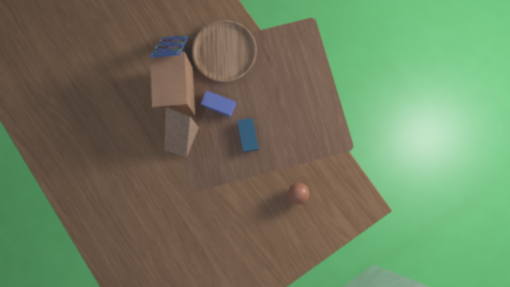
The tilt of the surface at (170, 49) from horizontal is 52 deg.
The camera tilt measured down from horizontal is 80 deg.
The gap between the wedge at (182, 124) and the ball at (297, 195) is 218 millimetres.
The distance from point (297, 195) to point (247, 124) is 177 millimetres.
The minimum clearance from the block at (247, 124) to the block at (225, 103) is 19 millimetres.
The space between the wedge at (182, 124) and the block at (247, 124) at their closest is 82 millimetres.
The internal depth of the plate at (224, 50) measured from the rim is 8 millimetres.
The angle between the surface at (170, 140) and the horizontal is 56 deg.
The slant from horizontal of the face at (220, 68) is 0 deg.
